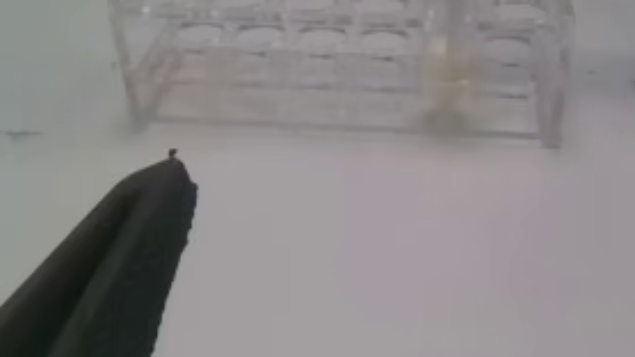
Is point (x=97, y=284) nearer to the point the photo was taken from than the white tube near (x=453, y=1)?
yes
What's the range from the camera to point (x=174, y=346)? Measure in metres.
0.305 metres
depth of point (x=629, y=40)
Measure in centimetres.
50.5 centimetres
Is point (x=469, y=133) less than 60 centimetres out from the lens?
yes
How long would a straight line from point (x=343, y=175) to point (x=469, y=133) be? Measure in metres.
0.078 metres
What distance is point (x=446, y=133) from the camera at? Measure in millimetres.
415 millimetres
